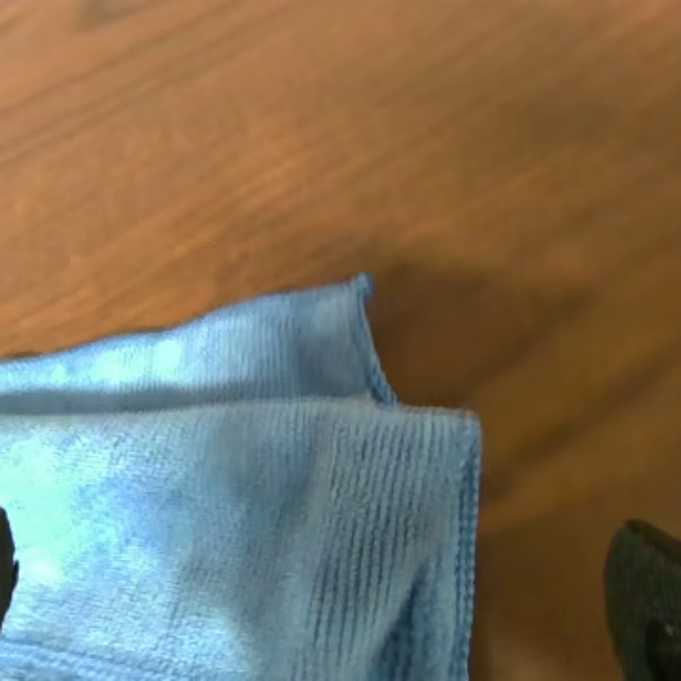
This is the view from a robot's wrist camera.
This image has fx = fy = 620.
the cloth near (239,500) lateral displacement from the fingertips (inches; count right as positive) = -0.6
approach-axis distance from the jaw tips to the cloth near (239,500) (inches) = 1.8
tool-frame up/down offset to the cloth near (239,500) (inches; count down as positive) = 1.0
